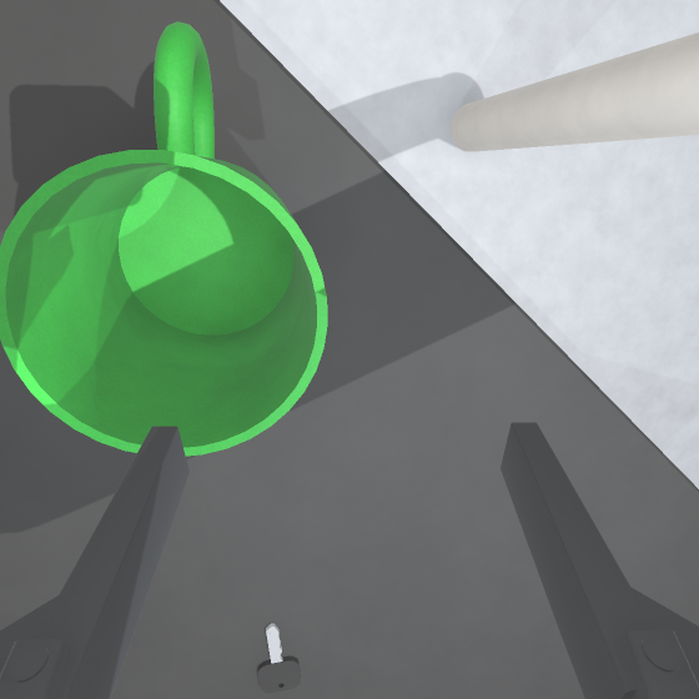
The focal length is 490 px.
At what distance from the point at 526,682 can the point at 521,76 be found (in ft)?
3.298

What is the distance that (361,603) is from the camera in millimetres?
326

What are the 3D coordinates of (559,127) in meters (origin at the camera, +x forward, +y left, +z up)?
(0.632, -0.273, 0.288)

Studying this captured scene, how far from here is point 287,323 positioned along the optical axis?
199 mm

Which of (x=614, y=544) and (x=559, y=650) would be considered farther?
(x=559, y=650)

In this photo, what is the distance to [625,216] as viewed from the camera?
3.611ft

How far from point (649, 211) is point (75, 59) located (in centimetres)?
122.2

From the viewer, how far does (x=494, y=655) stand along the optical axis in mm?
367

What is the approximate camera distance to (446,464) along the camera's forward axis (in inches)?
11.74

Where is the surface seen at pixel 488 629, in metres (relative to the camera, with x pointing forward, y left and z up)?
(0.356, -0.102, -0.205)

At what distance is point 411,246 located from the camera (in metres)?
0.247

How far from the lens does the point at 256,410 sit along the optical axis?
0.155 m

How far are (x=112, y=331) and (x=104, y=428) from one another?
0.059 meters

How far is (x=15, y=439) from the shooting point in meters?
0.247

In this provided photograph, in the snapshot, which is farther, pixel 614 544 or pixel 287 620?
pixel 614 544

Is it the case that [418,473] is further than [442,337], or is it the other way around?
[418,473]

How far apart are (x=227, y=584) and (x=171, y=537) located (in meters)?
0.050

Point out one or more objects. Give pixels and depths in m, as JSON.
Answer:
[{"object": "key", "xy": [277, 667], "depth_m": 0.328}, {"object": "mug", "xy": [162, 283], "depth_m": 0.229}]
